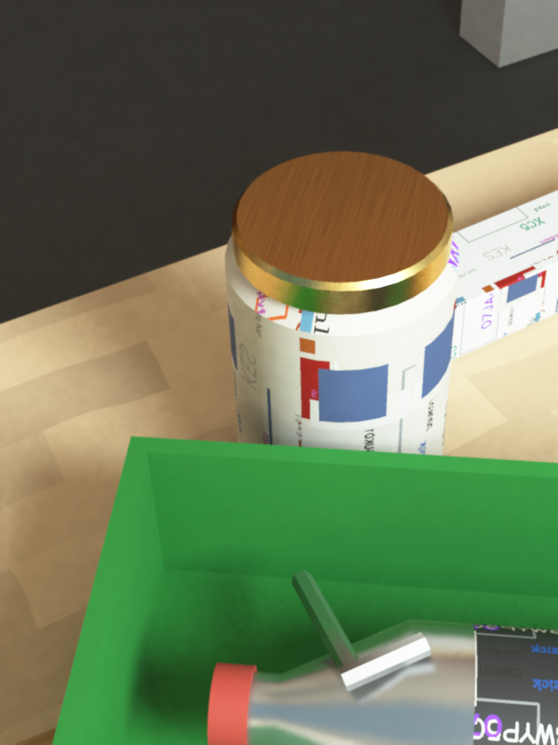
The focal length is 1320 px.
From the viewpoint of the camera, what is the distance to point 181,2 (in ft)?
8.07

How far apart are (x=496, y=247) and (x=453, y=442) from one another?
0.340 ft

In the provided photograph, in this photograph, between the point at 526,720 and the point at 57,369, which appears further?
the point at 57,369

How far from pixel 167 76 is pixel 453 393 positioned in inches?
69.53

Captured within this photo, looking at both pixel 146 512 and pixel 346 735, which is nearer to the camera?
pixel 346 735

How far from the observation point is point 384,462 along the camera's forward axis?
48.5 cm

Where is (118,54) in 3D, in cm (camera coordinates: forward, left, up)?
(233.7, 28.5, 56.2)

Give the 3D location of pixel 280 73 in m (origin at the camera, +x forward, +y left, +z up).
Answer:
(2.278, -0.003, 0.515)

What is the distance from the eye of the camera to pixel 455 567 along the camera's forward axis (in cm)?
52.0

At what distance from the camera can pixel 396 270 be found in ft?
1.51

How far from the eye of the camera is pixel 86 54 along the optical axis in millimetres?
2338

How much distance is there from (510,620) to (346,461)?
0.10m

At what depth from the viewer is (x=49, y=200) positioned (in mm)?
2041

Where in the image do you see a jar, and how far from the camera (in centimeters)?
[342, 305], 46.1 centimeters

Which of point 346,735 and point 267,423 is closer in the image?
point 346,735

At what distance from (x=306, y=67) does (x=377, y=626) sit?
73.88 inches

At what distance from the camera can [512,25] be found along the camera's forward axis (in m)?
2.22

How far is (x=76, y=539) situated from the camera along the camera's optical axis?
0.56m
